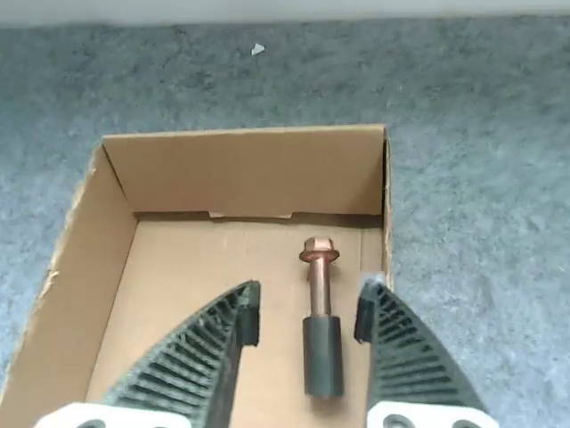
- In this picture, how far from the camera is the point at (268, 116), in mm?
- About 272 millimeters from the camera.
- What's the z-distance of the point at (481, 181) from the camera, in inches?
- Looks like 9 inches.
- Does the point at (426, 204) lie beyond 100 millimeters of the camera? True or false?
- true
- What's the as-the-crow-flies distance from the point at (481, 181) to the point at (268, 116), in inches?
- ~5 inches
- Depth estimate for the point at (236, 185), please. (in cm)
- Approximately 22 centimeters.
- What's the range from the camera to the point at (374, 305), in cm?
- Looks like 11 centimeters.
